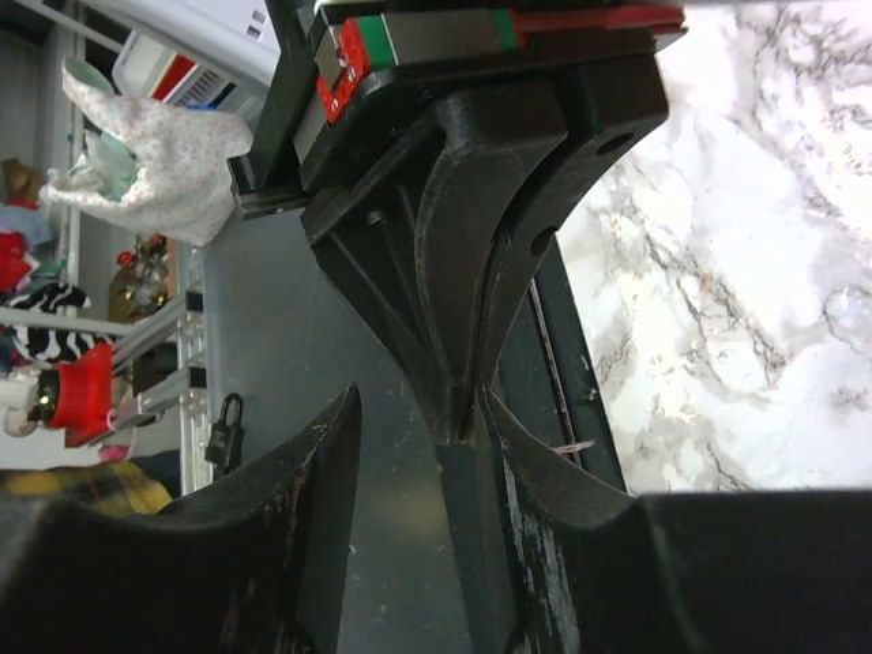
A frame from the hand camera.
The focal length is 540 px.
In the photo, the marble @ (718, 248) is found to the right of the gripper.
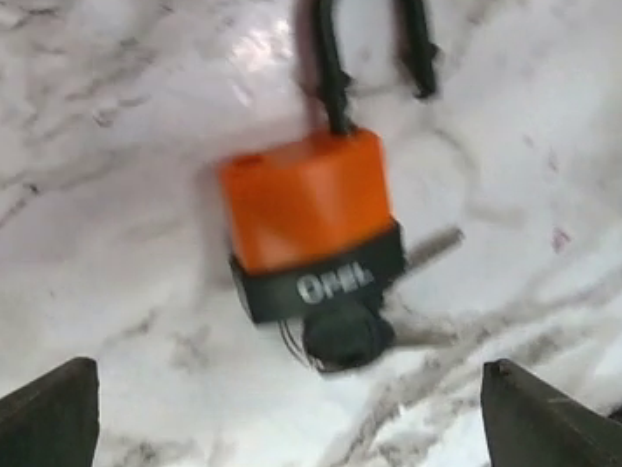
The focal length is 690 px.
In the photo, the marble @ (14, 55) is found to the left of the gripper.
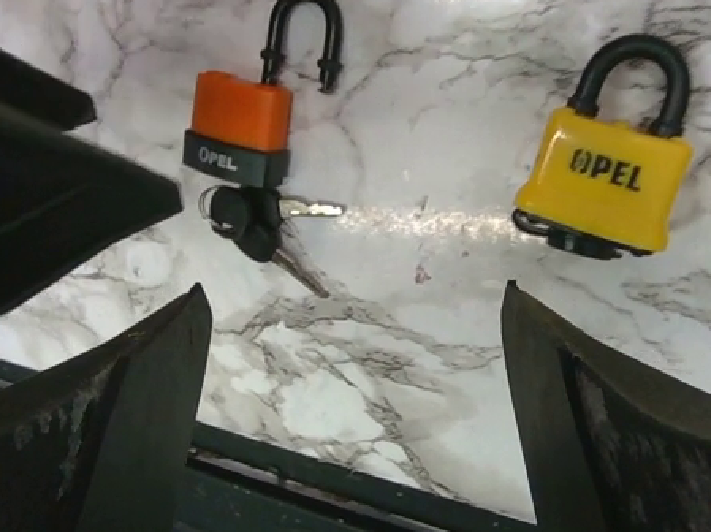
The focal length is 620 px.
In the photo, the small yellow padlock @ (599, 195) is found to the right of the gripper.
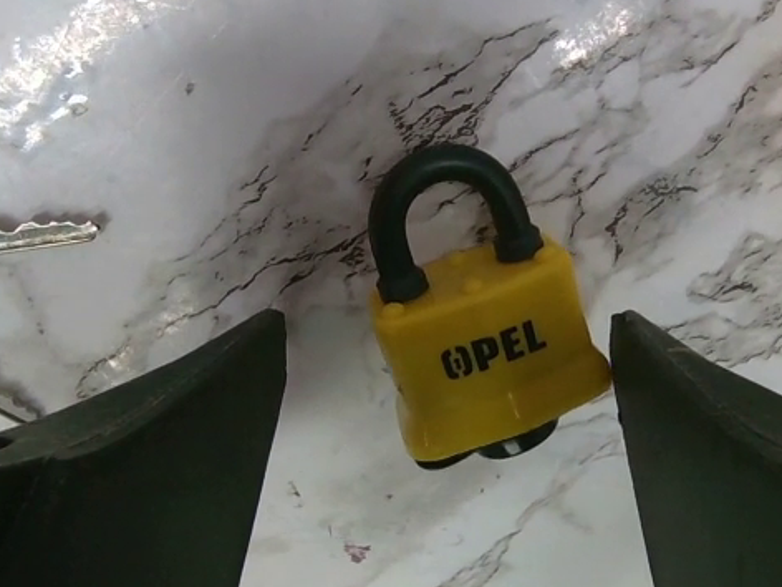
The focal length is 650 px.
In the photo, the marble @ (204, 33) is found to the left of the gripper.
